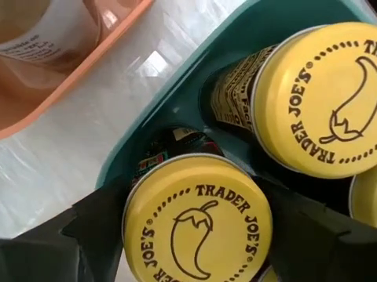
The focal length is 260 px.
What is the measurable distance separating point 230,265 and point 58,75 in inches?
6.11

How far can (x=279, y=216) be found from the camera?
0.086 m

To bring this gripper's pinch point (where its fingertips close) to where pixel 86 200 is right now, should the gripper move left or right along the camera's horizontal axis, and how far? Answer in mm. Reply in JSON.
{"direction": "left", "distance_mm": 32}

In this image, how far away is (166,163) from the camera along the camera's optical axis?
0.081 meters

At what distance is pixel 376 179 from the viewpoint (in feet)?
0.315

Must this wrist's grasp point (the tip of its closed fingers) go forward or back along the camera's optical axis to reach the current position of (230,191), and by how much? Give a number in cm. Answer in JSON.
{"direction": "back", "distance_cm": 3.2}

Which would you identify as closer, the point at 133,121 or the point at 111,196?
the point at 111,196

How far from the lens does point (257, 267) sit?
0.084 metres

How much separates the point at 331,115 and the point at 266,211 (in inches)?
1.45

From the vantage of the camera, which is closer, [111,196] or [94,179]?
[111,196]

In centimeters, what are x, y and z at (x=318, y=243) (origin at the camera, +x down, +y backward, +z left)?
(2.7, -6.9, -3.3)

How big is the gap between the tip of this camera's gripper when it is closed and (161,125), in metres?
0.083

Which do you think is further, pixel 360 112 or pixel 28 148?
pixel 28 148

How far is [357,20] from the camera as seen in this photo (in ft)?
0.383

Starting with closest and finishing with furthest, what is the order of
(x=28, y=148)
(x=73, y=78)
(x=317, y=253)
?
(x=317, y=253) < (x=73, y=78) < (x=28, y=148)

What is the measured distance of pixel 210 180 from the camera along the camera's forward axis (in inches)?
3.00

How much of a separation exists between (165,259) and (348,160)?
0.223 feet

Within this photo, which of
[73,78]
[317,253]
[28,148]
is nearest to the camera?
[317,253]

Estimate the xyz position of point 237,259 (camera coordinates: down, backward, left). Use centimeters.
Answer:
(3.7, -8.2, -1.5)

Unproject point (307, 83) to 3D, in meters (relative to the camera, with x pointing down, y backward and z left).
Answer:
(-0.018, -0.083, -0.037)

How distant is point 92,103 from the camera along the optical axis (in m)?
0.175

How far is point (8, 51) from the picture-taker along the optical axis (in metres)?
0.091

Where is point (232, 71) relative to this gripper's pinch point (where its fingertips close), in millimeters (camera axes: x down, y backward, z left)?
(-54, -24, -22)

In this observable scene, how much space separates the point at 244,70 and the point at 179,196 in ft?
0.215

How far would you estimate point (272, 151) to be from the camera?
89mm

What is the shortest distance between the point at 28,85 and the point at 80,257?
145 millimetres
